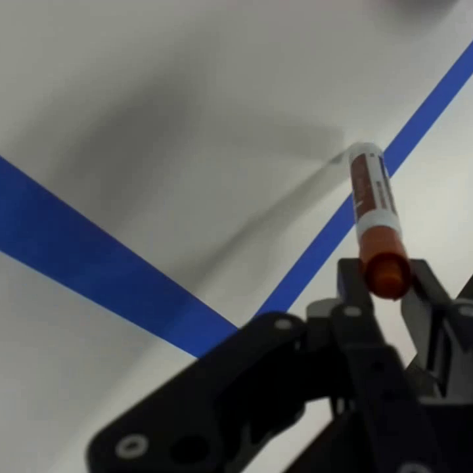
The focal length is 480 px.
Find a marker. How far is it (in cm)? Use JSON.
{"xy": [373, 191], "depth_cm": 20.2}
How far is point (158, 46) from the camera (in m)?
0.159
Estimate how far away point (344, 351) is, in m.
0.102
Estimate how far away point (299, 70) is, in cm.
20.6
